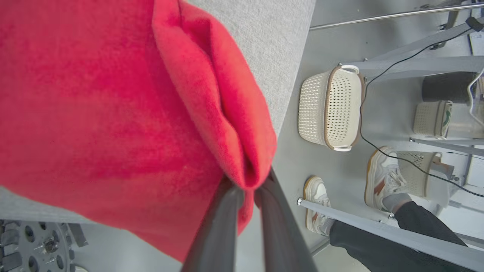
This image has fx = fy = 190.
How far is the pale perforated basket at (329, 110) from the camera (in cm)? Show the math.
Actual size: about 32.3 cm
Endpoints: (326, 146), (333, 69)
Apparent size = sqrt((333 - 326)^2 + (146 - 69)^2) = 77 px
Depth = focal length * actual size / apparent size = 190 * 32.3 / 77 = 79.7 cm
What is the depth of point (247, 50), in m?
0.18
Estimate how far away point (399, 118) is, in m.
1.38
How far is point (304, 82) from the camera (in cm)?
80.1
